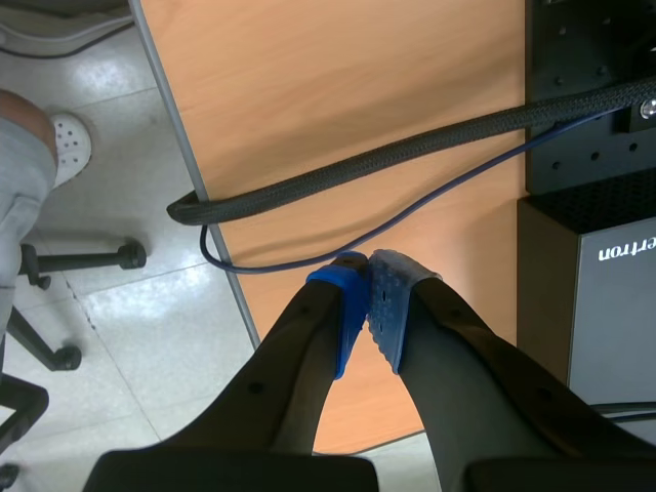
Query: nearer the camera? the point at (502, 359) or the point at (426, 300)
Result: The point at (502, 359)
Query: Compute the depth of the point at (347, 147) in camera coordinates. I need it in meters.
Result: Approximately 0.281 meters
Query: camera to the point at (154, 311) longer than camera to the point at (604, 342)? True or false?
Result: True
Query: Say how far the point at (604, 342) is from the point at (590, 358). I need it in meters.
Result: Approximately 0.015 meters
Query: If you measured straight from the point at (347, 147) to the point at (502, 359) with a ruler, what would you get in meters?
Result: Approximately 0.229 meters
